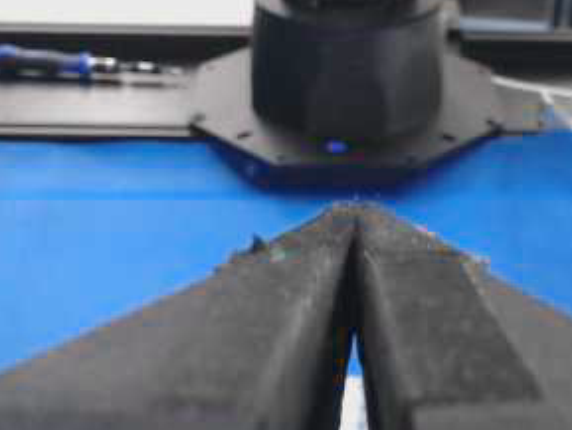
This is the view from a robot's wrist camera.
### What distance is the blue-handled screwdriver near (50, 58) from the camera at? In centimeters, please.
91

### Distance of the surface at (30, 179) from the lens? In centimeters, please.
79

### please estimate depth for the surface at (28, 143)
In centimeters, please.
82

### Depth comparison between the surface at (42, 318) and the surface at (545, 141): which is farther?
surface at (545, 141)

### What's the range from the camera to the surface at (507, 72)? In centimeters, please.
93

